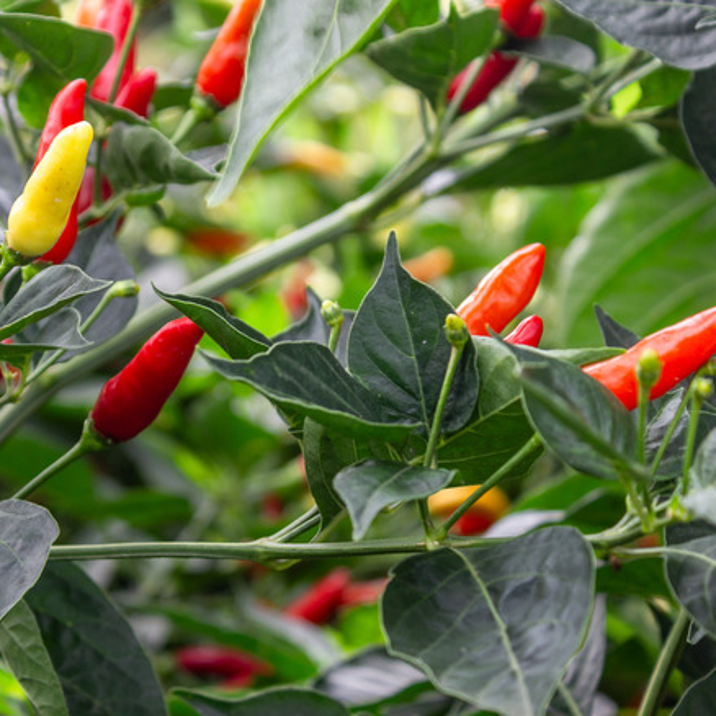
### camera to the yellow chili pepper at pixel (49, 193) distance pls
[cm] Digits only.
30.5

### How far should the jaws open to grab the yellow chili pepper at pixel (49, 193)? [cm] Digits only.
0.9

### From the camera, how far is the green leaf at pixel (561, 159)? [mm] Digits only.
440

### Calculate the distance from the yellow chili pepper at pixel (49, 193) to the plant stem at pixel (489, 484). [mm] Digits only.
99

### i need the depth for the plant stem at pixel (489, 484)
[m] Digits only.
0.299

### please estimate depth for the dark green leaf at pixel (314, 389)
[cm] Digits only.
29.0

